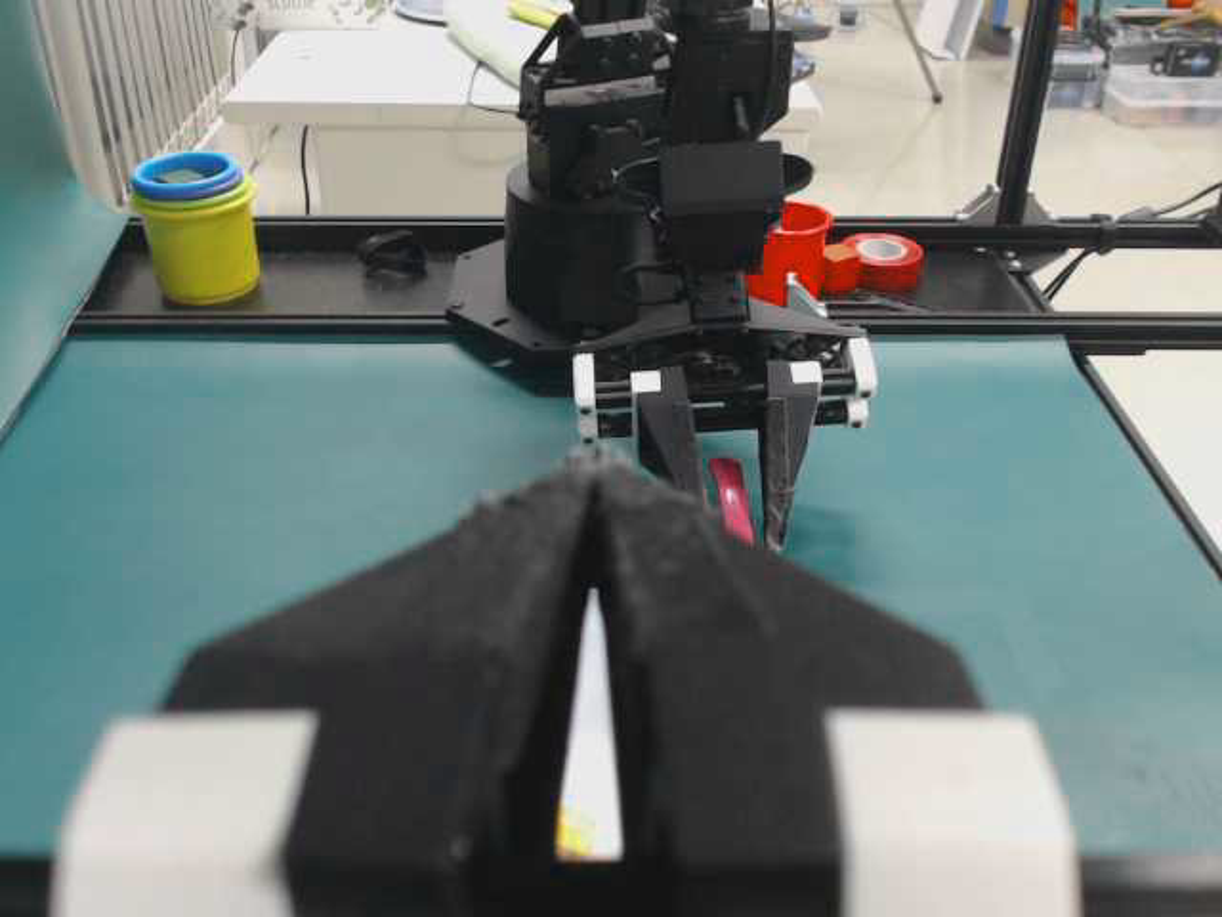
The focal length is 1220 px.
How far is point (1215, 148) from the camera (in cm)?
369.6
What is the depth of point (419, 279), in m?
0.859
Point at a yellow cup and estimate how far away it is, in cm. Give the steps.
Pixel: (197, 230)
Edges: (194, 202), (211, 304)
Span in the image = sqrt((211 - 194)**2 + (304 - 202)**2) = 103 px
True span ~ 7.1 cm
Distance from the camera = focal length * true span / span in the image = 1220 * 7.1 / 103 = 84.1 cm
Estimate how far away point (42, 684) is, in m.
0.519
